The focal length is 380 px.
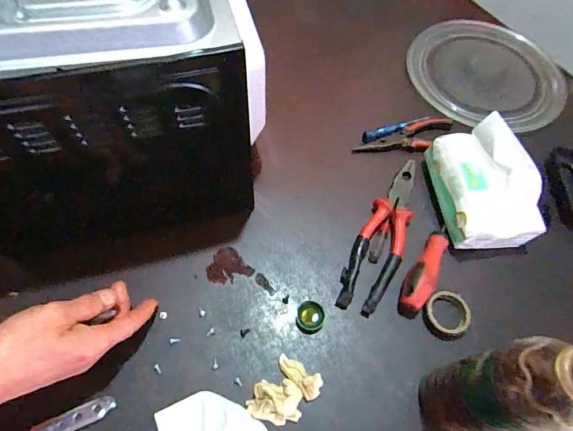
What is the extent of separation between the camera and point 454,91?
2.021 ft

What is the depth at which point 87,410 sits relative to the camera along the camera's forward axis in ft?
1.22

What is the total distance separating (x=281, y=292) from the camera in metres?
0.45

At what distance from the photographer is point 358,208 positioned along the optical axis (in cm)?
50.5

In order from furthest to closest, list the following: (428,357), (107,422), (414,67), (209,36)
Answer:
(414,67), (428,357), (107,422), (209,36)

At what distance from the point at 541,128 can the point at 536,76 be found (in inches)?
5.20

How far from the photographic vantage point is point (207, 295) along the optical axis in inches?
17.17

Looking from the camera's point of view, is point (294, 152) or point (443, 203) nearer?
point (443, 203)

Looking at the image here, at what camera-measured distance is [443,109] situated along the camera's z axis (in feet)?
1.95

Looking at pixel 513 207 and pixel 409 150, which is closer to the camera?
pixel 513 207

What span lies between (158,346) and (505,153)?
0.45 metres

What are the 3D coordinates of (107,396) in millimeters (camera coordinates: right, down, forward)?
(-177, 179, 379)

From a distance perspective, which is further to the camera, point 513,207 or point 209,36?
point 513,207

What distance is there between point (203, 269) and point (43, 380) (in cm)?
18.5

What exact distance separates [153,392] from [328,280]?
222 millimetres

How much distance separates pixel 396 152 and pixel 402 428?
34.2 cm

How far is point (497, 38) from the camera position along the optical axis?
68.6cm

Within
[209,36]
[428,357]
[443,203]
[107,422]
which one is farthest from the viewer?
[443,203]

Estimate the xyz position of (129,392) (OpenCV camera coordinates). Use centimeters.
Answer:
(-15.8, 17.7, 38.4)

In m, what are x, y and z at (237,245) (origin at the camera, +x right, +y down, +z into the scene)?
(-0.059, 0.037, 0.469)

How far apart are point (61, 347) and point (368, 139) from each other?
44.0 centimetres

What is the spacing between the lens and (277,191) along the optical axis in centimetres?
51.4

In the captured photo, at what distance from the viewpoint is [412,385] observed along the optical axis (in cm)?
40.3
